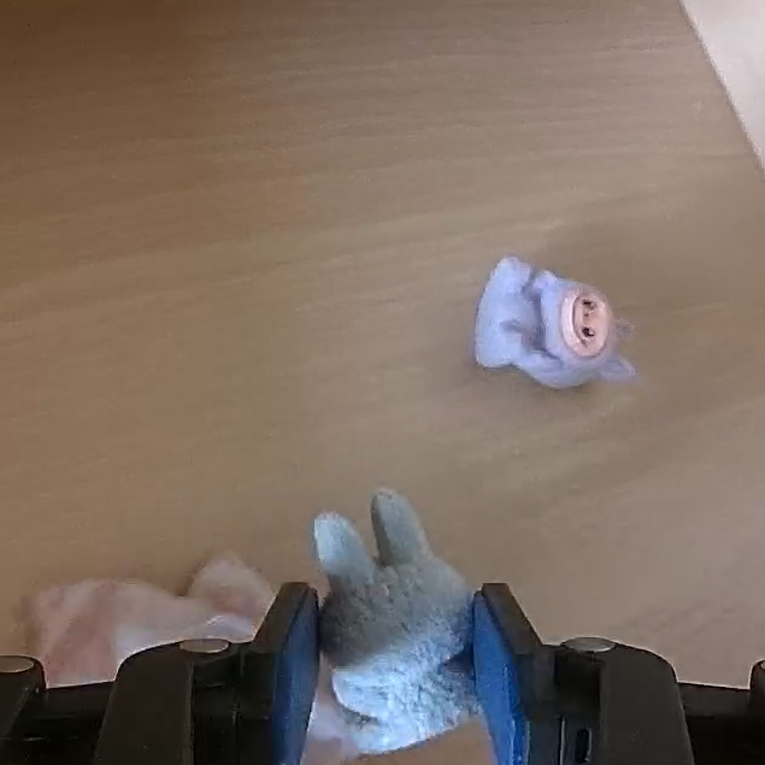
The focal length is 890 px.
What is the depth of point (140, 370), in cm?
21.4
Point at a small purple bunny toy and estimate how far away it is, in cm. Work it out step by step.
Pixel: (543, 325)
Edge pixels: (478, 306), (618, 349)
Size in the image = sqrt((618 - 478)^2 + (349 - 306)^2) = 146 px
Real size ≈ 4.2 cm
Distance = focal length * real size / size in the image = 890 * 4.2 / 146 = 25.6 cm
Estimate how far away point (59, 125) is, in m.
0.222
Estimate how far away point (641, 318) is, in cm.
27.2
